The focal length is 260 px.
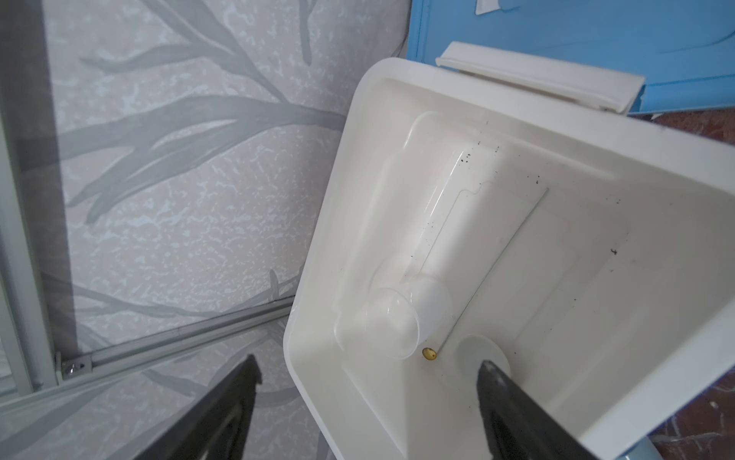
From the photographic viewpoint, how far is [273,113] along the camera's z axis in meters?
0.345

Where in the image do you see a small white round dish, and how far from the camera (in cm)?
(473, 346), 31.2 cm

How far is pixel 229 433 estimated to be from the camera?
0.081 metres

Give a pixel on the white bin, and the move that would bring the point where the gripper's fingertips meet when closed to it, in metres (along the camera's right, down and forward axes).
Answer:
(317, 255), offset (-0.050, -0.025, 0.175)

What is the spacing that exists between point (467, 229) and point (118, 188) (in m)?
0.407

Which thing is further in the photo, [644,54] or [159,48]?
[159,48]

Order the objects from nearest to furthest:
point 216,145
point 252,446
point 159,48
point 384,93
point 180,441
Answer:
point 180,441 < point 384,93 < point 159,48 < point 216,145 < point 252,446

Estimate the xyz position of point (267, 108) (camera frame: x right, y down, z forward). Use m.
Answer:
(-0.129, -0.147, 0.337)

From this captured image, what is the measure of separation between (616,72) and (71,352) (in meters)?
0.605

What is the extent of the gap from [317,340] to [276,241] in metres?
0.210

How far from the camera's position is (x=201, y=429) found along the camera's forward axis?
66mm

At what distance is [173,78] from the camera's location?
0.263 m

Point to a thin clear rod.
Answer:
[494,263]

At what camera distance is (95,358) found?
0.365 m

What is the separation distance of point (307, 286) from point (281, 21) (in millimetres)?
282

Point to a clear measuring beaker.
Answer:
(393, 322)

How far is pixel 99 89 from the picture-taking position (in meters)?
0.235

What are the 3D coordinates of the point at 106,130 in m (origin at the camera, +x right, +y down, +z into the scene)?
(-0.256, -0.090, 0.253)

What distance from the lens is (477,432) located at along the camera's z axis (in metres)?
0.288

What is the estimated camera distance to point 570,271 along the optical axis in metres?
0.256

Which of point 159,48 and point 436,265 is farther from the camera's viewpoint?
point 436,265
